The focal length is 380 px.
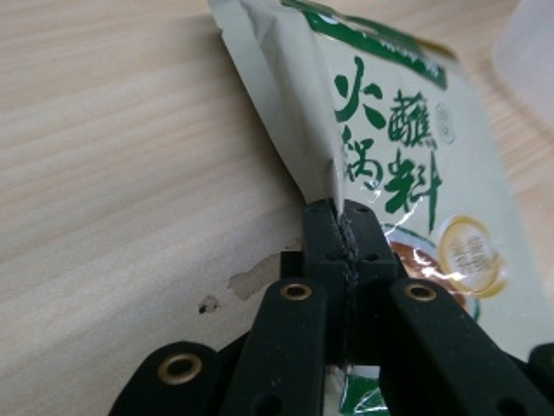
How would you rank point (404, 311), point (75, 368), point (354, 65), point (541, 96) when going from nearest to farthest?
point (404, 311)
point (75, 368)
point (354, 65)
point (541, 96)

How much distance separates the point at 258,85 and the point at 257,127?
0.03 meters

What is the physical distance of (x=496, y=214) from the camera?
0.457 ft

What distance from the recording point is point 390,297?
7.1cm

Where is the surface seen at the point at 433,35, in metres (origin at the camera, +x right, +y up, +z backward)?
(0.083, 0.092, -0.194)

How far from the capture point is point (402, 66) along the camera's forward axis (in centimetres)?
14.6

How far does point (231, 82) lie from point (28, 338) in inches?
4.35

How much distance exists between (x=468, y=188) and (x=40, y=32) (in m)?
0.18

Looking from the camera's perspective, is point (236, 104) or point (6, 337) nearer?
point (6, 337)

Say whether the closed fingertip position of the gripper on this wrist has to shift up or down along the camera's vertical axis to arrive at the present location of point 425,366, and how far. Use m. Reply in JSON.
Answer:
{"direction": "down", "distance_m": 0.017}

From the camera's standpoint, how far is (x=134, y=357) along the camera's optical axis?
0.341 ft

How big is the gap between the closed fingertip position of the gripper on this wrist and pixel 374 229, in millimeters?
24

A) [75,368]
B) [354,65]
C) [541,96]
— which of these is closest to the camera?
[75,368]

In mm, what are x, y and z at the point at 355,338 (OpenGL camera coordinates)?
(17, -28, -80)

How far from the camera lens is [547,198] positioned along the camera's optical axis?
156 millimetres

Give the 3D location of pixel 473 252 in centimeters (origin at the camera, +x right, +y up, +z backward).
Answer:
(6.8, -1.5, -12.6)

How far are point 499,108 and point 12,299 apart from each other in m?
0.21

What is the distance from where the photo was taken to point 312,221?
0.09 metres

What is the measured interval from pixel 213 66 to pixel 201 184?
57 millimetres

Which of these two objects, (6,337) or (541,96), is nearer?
(6,337)

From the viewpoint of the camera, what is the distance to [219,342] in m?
0.11

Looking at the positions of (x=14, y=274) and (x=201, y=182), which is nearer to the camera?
(x=14, y=274)

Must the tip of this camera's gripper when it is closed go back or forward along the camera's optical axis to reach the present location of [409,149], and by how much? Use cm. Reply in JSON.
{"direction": "forward", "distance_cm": 2.3}

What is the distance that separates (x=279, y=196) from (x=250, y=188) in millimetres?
11

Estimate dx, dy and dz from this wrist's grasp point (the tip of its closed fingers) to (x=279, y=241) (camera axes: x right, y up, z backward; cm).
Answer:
(-1.6, -0.4, -1.3)

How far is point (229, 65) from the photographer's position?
15.9 cm

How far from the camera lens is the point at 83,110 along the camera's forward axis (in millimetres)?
138
